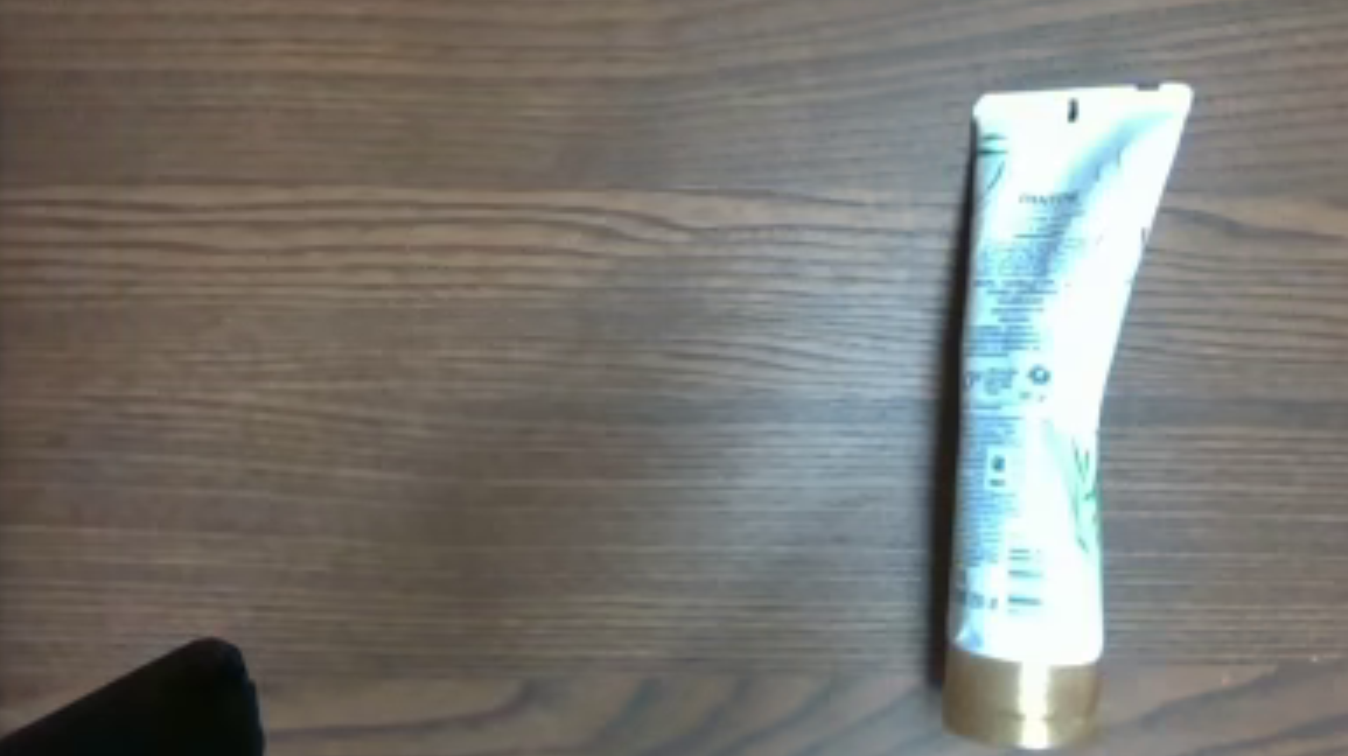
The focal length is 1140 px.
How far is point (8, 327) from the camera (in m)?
0.373
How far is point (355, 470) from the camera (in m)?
0.375
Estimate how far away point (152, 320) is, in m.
0.377
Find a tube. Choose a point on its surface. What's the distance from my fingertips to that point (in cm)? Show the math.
Where the fingertips would meet: at (822, 706), depth ≈ 9.5 cm
Tube: at (1076, 145), depth ≈ 37.3 cm
Ahead = object depth - fingertip depth = 37.3 - 9.5 = 27.8 cm
Right of the fingertips ≈ 8.0 cm
Down from the fingertips ≈ -8.6 cm
Distance = sqrt(ahead^2 + right^2 + down^2) = sqrt(27.8^2 + 8.0^2 + (-8.6)^2) = 30.2 cm
